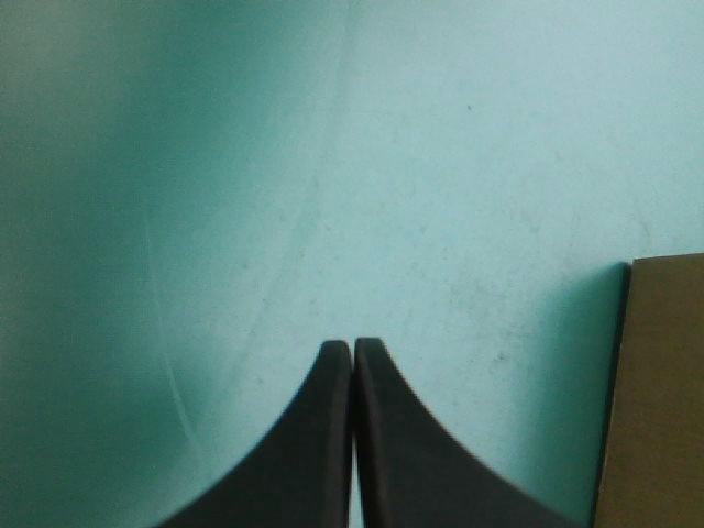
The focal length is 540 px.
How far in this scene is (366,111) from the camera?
30.5 cm

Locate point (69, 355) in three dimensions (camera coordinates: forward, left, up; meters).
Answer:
(0.218, 0.110, -0.047)

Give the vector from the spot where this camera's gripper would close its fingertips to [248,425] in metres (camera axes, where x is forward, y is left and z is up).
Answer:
(0.117, 0.045, -0.050)

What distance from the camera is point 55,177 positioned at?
0.233 m

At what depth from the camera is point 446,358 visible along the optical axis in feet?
0.931

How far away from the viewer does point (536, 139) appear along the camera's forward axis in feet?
1.151

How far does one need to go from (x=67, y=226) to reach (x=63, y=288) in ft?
0.087

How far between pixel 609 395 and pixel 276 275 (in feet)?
0.685

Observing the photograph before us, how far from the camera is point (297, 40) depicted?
11.78 inches

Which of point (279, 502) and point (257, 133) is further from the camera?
point (257, 133)

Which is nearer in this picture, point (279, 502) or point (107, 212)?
point (279, 502)

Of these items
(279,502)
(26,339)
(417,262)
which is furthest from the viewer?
(417,262)

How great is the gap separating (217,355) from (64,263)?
74 mm

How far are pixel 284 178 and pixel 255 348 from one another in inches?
3.35

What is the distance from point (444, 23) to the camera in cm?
34.6

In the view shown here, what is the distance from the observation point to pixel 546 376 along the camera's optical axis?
30.5 cm

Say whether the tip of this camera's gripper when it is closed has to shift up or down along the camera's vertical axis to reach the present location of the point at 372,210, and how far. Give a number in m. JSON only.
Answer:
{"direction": "up", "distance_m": 0.046}

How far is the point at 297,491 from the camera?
6.5cm

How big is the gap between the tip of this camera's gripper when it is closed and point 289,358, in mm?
137

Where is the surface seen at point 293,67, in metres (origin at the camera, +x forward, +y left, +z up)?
(0.293, 0.029, 0.091)

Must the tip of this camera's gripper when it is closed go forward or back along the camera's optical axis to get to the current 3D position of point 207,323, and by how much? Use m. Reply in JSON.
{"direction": "forward", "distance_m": 0.121}

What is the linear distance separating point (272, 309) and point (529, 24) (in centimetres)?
27.0

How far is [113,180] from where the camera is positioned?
0.242 metres

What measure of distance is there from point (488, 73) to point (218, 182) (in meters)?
0.193

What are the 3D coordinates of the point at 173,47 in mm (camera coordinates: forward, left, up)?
(269, 86, 93)

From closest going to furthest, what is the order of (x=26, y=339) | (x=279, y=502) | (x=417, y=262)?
(x=279, y=502) < (x=26, y=339) < (x=417, y=262)

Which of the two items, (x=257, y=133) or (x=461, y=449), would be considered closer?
(x=461, y=449)
